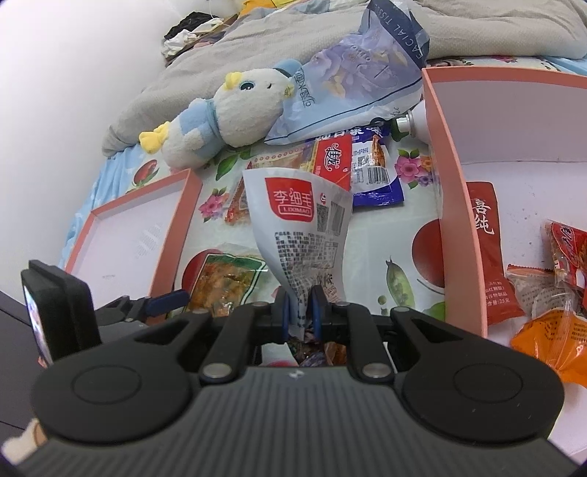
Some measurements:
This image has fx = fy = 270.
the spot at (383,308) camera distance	207 mm
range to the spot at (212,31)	1286 mm
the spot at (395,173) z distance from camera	267 mm
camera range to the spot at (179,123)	366 mm
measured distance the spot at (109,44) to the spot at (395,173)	1649 mm
